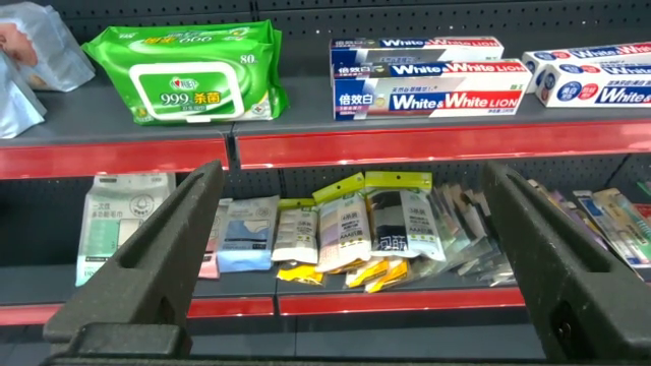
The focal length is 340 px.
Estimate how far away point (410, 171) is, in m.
0.810
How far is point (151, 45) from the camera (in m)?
0.364
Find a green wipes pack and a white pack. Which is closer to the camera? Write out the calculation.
Green wipes pack: at (193, 74), depth ~ 37.1 cm
White pack: at (39, 44), depth ~ 45.9 cm
Compare the depths: 37.1 < 45.9
Closer to the camera: green wipes pack
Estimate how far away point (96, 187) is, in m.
0.766
